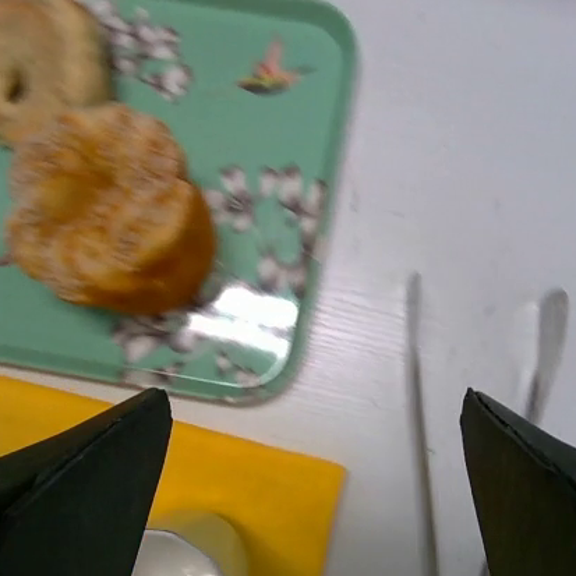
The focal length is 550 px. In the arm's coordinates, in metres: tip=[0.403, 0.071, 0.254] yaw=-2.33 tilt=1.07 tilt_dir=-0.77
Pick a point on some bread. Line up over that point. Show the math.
Bread: pixel (32, 55)
Where the gripper would land: (326, 428)
Error right in the image ~ -0.199 m
Error up in the image ~ 0.244 m
Image right, in the arm's axes = (cos(yaw), sin(yaw)) = (cos(-2.33), sin(-2.33)) = (-0.688, -0.725)
Image up, in the arm's axes = (-sin(yaw), cos(yaw)) = (0.725, -0.688)
Move = error right * image right + error up * image up = -0.199 * (-0.688, -0.725) + 0.244 * (0.725, -0.688) = (0.314, -0.024) m
Goal = tip + move = (0.403, 0.071) + (0.314, -0.024) = (0.717, 0.047) m
Length of the move = sqrt(0.314**2 + (-0.024)**2) = 0.315 m
Lined up already (within 0.02 m)? 0.315 >= 0.02, so no
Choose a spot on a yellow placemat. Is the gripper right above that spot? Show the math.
Yellow placemat: pixel (279, 495)
Where the gripper would land: (326, 428)
Error right in the image ~ -0.031 m
Error up in the image ~ -0.046 m
Image right, in the arm's axes = (cos(yaw), sin(yaw)) = (cos(-2.33), sin(-2.33)) = (-0.688, -0.725)
Image up, in the arm's axes = (-sin(yaw), cos(yaw)) = (0.725, -0.688)
Move = error right * image right + error up * image up = -0.031 * (-0.688, -0.725) + (-0.046) * (0.725, -0.688) = (-0.012, 0.054) m
Goal = tip + move = (0.403, 0.071) + (-0.012, 0.054) = (0.391, 0.125) m
Length of the move = sqrt((-0.012)**2 + 0.054**2) = 0.055 m
Lined up (within 0.02 m)? 0.055 >= 0.02, so no
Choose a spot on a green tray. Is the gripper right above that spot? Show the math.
Green tray: pixel (261, 142)
Where the gripper would land: (326, 428)
Error right in the image ~ -0.050 m
Error up in the image ~ 0.209 m
Image right, in the arm's axes = (cos(yaw), sin(yaw)) = (cos(-2.33), sin(-2.33)) = (-0.688, -0.725)
Image up, in the arm's axes = (-sin(yaw), cos(yaw)) = (0.725, -0.688)
Move = error right * image right + error up * image up = -0.050 * (-0.688, -0.725) + 0.209 * (0.725, -0.688) = (0.186, -0.108) m
Goal = tip + move = (0.403, 0.071) + (0.186, -0.108) = (0.589, -0.037) m
Length of the move = sqrt(0.186**2 + (-0.108)**2) = 0.215 m
Lined up (within 0.02 m)? 0.215 >= 0.02, so no
